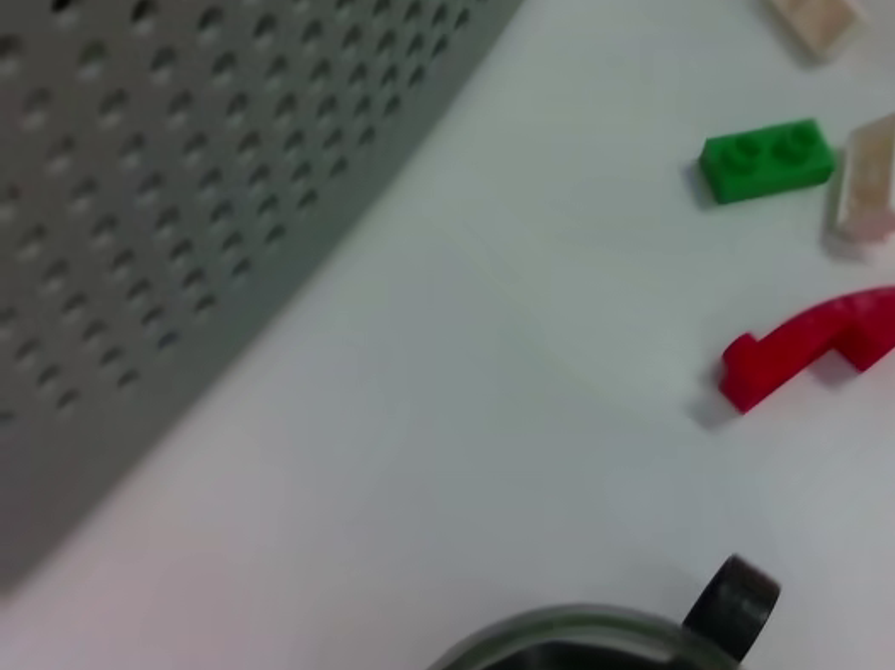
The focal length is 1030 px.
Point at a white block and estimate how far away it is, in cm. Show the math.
Pixel: (882, 148)
Opposite edges: (870, 242), (889, 116)
Span in pixels = sqrt((889 - 870)**2 + (242 - 116)**2) = 127 px
True span ~ 3.4 cm
Depth = focal length * true span / span in pixels = 1030 * 3.4 / 127 = 27.6 cm
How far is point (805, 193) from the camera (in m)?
0.279
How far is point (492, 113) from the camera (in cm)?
28.4
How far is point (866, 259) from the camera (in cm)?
27.0
